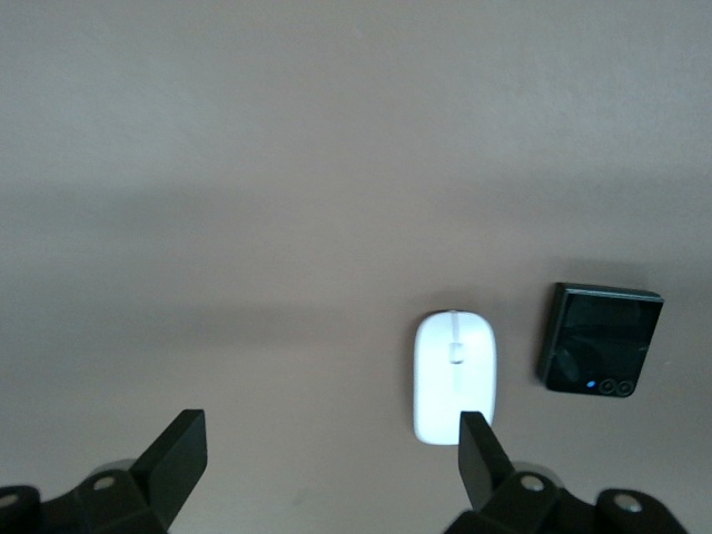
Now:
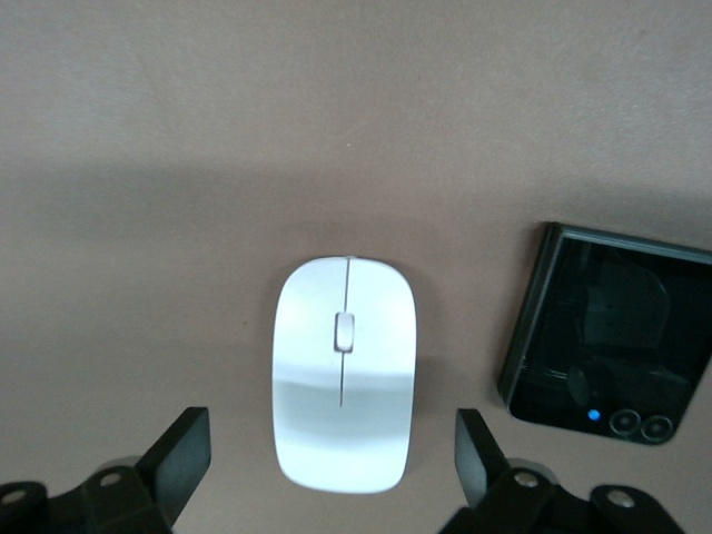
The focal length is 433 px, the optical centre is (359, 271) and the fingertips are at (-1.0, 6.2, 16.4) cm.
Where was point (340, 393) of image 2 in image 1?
[454, 386]
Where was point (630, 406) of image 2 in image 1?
[610, 377]
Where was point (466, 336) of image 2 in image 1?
[517, 347]
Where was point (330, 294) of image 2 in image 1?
[446, 333]
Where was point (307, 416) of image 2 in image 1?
[435, 400]
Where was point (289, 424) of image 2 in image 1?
[425, 406]
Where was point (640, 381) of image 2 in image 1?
[614, 362]
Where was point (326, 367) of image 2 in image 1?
[446, 372]
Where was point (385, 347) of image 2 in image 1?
[478, 359]
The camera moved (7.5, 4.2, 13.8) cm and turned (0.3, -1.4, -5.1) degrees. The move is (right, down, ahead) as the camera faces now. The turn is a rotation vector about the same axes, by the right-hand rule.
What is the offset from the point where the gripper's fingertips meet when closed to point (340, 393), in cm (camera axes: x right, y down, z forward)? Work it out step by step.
Same point in image 1: (454, 386)
Lens distortion: small
With the camera's turn undone = (454, 386) rotated by (-0.3, 1.4, 5.1) degrees = (454, 398)
Disparity in x = 454 - 340 = 114 px
Pixels from centre = 454 - 359 = 95 px
Depth = (focal length * move right - pixels from centre * move ahead) / disparity = (433 * 7.5 - 95 * 13.8) / 114 = (3247.5 - 1311) / 114 = 1936.5 / 114 = 17.0 cm
Right of the camera = (x - centre x) * depth / focal length = (340 - 359) * 17.0 / 433 = -0.7 cm
Down from the camera = (y - centre y) * depth / focal length = (393 - 271) * 17.0 / 433 = 4.8 cm
Offset = (right, down, depth) - fingertips = (-0.7, 4.8, 17.0) - (-1.0, 6.2, 16.4) = (0.3, -1.4, 0.6) cm
If I closed now, would that point be between the fingertips? maybe
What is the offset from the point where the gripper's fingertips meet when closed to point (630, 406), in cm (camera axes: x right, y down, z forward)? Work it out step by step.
Same point in image 1: (610, 377)
Lens distortion: small
With the camera's turn undone = (610, 377) rotated by (-0.3, 1.4, 5.1) degrees = (614, 404)
Disparity in x = 614 - 630 = -16 px
Pixels from centre = 614 - 359 = 255 px
Depth = (focal length * move right - pixels from centre * move ahead) / disparity = (433 * 7.5 - 255 * 13.8) / (-16) = (3247.5 - 3519) / (-16) = -271.5 / (-16) = 17.0 cm
Right of the camera = (x - centre x) * depth / focal length = (630 - 359) * 17.0 / 433 = 10.6 cm
Down from the camera = (y - centre y) * depth / focal length = (406 - 271) * 17.0 / 433 = 5.3 cm
Offset = (right, down, depth) - fingertips = (10.6, 5.3, 17.0) - (-1.0, 6.2, 16.4) = (11.6, -0.9, 0.6) cm
If I closed now, would that point be between the fingertips? no
